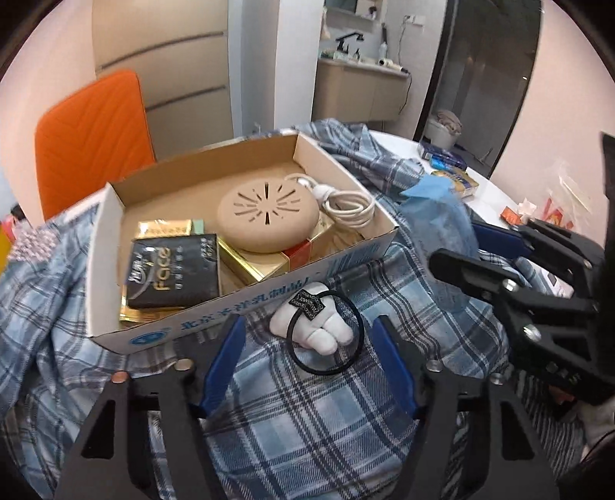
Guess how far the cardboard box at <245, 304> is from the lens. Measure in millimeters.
148

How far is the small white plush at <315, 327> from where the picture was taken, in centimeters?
14.0

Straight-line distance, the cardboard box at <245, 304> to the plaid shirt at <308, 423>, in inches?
3.4

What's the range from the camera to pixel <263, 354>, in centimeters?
13.2

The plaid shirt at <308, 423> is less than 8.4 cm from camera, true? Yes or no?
No.

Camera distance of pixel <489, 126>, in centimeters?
203.7

